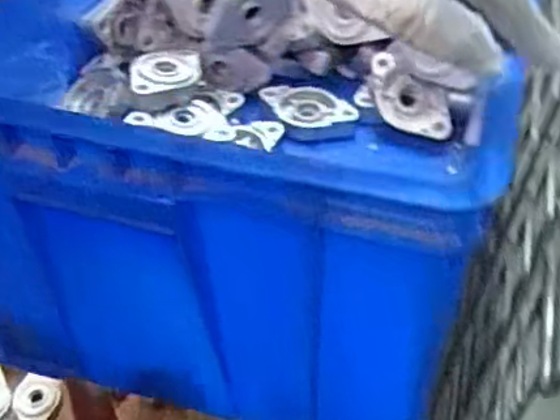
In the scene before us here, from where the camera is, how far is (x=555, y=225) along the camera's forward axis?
37.2 cm

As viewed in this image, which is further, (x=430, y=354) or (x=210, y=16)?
(x=210, y=16)

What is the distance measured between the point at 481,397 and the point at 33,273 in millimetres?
299

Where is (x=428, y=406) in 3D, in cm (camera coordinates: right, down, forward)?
(9.3, 12.3, 49.0)

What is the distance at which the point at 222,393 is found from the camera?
557 millimetres

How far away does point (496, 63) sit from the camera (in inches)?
12.92

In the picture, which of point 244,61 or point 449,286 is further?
point 244,61

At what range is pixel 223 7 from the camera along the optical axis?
78.0 centimetres

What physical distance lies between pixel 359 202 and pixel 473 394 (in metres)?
0.16

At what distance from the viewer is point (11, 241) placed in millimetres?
502

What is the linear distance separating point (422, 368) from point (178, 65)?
0.42 m

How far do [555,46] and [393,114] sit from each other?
0.44 metres

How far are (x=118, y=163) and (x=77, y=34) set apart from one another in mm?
388

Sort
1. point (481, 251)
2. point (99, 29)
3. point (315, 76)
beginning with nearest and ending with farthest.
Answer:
point (481, 251), point (99, 29), point (315, 76)

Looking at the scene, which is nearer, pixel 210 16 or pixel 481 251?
pixel 481 251

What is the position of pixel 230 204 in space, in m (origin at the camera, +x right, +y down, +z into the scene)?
(-0.025, -0.003, 0.397)

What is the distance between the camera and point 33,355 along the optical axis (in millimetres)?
613

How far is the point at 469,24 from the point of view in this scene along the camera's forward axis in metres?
0.32

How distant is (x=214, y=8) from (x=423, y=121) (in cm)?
23.8

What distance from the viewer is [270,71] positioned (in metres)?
0.83

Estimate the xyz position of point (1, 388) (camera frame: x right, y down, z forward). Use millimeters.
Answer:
(-396, 254, 1114)

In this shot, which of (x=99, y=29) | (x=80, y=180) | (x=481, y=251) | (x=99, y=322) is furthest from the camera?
(x=99, y=29)

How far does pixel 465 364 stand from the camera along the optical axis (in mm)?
454
